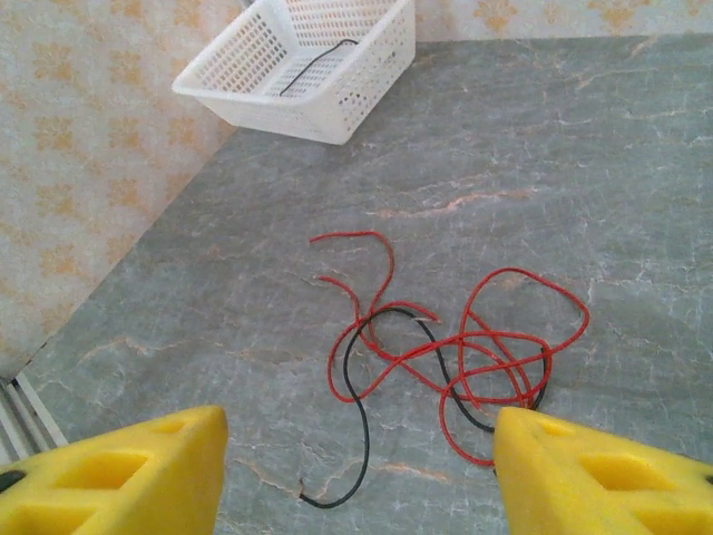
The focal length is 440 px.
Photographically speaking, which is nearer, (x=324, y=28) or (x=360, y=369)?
(x=360, y=369)

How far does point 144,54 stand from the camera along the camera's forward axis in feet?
2.19

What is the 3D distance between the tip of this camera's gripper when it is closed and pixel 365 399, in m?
0.29

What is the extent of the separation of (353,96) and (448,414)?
390 mm

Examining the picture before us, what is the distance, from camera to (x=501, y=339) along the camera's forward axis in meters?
0.35

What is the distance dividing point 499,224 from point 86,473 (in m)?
0.39

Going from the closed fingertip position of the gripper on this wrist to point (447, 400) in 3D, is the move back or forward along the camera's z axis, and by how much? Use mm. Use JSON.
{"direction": "forward", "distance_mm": 247}

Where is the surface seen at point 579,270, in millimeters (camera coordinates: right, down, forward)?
(180, 5, 356)

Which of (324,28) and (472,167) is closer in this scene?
(472,167)

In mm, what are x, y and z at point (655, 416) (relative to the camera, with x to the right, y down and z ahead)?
(192, 99, 280)

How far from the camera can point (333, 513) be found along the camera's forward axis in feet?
1.07

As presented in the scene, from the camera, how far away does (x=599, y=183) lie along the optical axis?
1.293 ft

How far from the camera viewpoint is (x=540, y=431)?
0.08 meters

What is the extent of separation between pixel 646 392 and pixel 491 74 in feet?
1.36

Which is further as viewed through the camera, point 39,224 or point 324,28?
point 324,28

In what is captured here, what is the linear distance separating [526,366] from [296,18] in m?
0.69

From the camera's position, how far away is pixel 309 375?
1.324 ft

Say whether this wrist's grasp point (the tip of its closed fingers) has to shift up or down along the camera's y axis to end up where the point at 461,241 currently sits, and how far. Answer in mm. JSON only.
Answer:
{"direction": "up", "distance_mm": 57}

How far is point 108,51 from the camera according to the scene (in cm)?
63.1

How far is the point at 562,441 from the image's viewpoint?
74 mm

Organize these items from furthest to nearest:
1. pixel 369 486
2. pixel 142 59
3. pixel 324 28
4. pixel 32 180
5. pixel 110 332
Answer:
pixel 324 28, pixel 142 59, pixel 32 180, pixel 110 332, pixel 369 486

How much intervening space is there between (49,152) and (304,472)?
576 mm

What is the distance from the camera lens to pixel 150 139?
71.1 centimetres

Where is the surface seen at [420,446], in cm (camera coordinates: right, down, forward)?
(4.5, 13.8, 32.9)

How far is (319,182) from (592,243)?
1.077ft

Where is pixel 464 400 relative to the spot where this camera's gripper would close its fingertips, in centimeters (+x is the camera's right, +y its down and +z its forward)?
(7.9, 7.0, 24.2)

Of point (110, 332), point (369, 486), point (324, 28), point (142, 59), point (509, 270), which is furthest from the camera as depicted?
point (324, 28)
